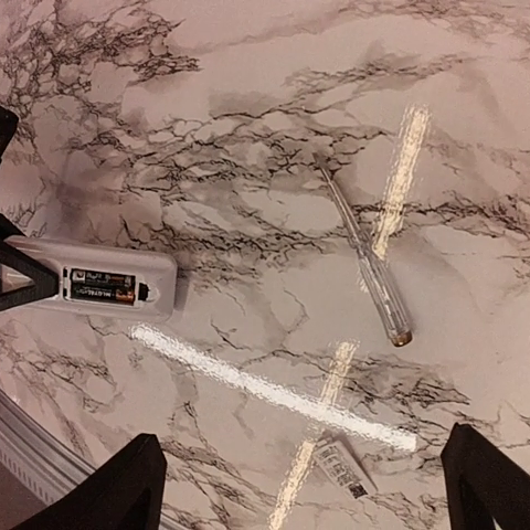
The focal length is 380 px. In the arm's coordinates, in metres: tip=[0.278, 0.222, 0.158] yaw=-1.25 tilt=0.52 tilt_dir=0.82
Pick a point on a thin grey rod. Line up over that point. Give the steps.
Thin grey rod: at (366, 254)
Spot straight below the gripper: (362, 340)
Gap right in the picture ≈ 0.001 m
Gap up in the picture ≈ 0.054 m
Picture right, in the arm's axes = (cos(yaw), sin(yaw)) = (cos(-1.25), sin(-1.25)) = (0.315, -0.949)
Picture up, in the arm's axes = (-sin(yaw), cos(yaw)) = (0.949, 0.315)
Move = gap right × picture right + gap up × picture up = 0.001 × (0.315, -0.949) + 0.054 × (0.949, 0.315) = (0.052, 0.016) m
New position = tip + move = (0.278, 0.222) + (0.052, 0.016) = (0.330, 0.238) m
Length of the move = √(0.052² + 0.016²) = 0.054 m
Lined up to begin with (within 0.02 m)? 0.054 ≥ 0.02, so no
